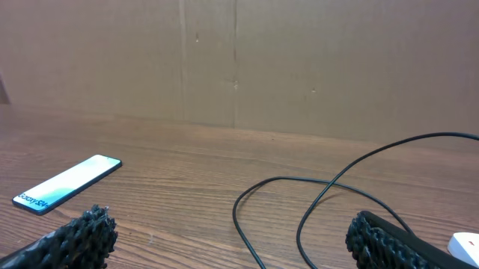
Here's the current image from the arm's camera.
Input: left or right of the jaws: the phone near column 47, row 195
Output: left
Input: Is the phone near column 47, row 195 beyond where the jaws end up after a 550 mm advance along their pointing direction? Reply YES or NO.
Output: NO
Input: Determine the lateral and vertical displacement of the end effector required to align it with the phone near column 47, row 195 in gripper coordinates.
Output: 305 mm left, 179 mm down
